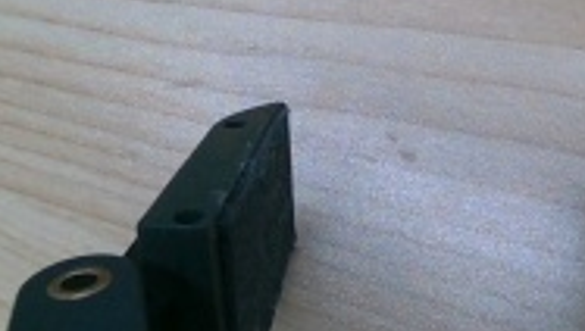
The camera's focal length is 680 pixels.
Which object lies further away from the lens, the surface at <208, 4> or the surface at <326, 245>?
surface at <208, 4>
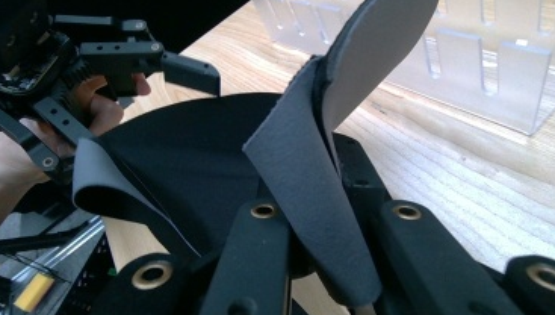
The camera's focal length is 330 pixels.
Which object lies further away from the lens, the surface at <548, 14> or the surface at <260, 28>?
surface at <260, 28>
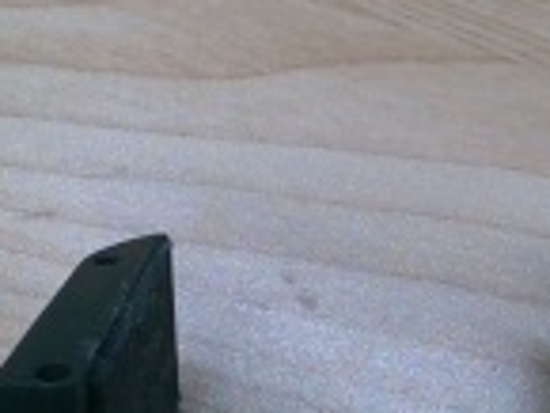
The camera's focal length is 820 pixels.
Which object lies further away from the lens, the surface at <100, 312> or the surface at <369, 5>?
surface at <369, 5>
